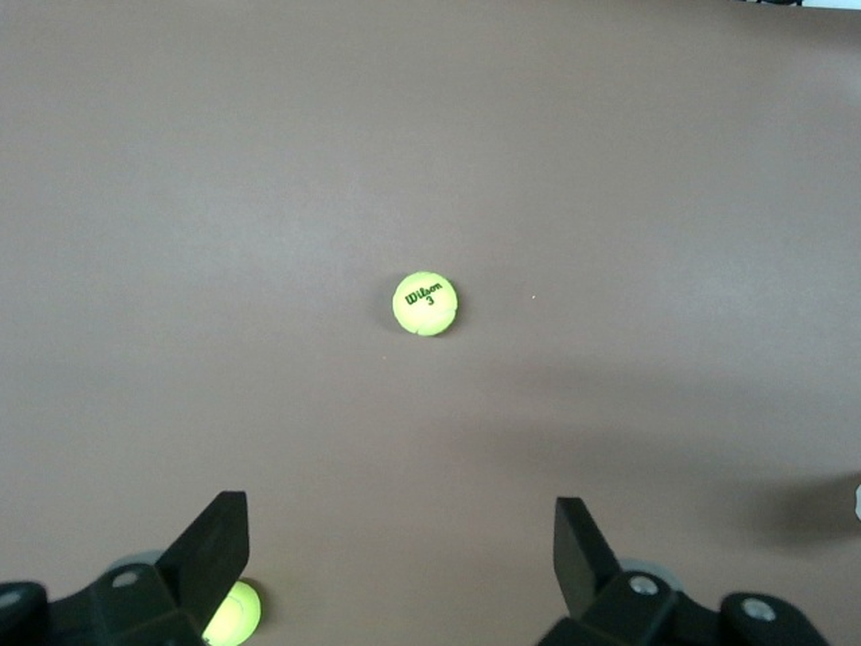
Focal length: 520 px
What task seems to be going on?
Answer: The gripper seems to be getting ready to pick up a tennis ball.
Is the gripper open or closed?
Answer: It is open.
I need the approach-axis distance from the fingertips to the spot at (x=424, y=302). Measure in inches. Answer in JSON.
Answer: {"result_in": 14.9}
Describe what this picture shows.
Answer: Two black gripper fingers reach in from the bottom over a plain grey-brown surface, with one yellow-green tennis ball near the middle and another partly hidden behind the left finger.
